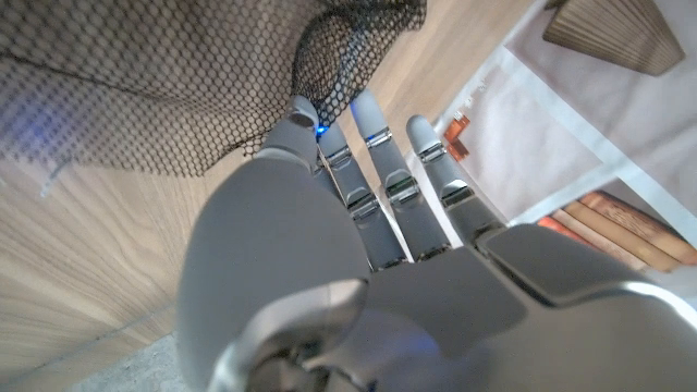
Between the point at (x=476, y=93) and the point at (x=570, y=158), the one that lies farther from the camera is the point at (x=476, y=93).
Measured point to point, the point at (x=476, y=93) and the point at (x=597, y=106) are 14.1 cm apart.
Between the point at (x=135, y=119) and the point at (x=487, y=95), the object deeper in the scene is the point at (x=487, y=95).
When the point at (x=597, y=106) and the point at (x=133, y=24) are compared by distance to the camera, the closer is the point at (x=133, y=24).
